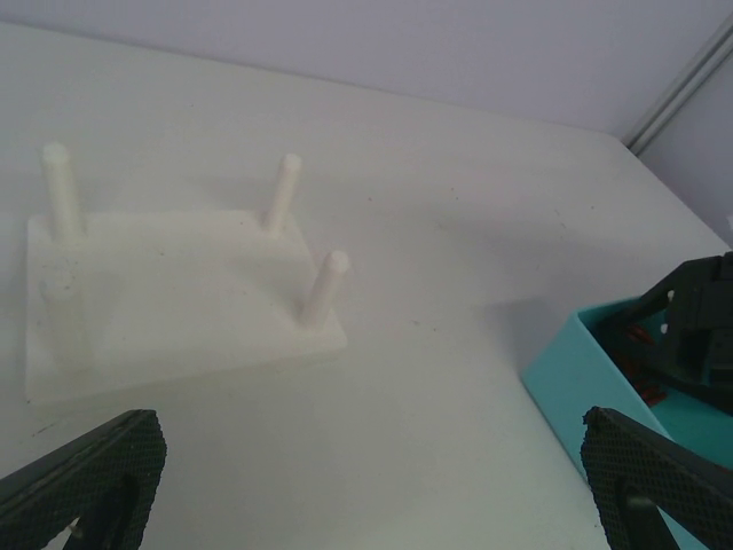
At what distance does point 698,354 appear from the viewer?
21.8cm

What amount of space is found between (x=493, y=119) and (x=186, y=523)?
0.575m

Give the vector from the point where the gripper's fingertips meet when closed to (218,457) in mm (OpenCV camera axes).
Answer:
(-71, 51, 120)

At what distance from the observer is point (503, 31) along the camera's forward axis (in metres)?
0.529

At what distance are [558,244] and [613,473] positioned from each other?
1.323ft

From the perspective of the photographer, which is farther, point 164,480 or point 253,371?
point 253,371

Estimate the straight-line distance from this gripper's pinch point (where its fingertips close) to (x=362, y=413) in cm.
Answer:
16.7

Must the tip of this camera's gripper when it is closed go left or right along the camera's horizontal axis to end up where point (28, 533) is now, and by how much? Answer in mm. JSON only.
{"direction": "left", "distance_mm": 48}

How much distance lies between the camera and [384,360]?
286 millimetres

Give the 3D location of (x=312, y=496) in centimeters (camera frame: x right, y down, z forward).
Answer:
(-2.6, 10.6, 21.8)

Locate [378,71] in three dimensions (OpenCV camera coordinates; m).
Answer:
(0.016, -0.243, 0.521)

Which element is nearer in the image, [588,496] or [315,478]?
[315,478]

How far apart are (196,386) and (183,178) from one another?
16.9cm

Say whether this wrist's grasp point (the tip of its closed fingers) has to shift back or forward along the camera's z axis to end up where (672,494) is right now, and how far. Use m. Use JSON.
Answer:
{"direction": "back", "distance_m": 0.029}

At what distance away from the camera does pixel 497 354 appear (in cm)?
32.3

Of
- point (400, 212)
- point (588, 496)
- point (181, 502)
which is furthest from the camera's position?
point (400, 212)

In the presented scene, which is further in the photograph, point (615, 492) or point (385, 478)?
point (385, 478)

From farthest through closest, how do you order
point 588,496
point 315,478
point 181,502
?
point 588,496
point 315,478
point 181,502

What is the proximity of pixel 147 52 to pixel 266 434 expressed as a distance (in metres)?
0.385

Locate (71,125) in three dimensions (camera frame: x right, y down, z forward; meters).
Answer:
(-0.215, -0.113, 0.325)

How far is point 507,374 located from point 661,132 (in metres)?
0.639

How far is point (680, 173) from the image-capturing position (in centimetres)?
69.8

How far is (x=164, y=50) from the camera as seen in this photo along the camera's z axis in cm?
43.4

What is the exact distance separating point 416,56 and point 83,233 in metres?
0.418

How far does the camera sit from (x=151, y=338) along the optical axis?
0.753 feet

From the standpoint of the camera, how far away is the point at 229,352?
0.240 metres

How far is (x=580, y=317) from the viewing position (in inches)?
10.50
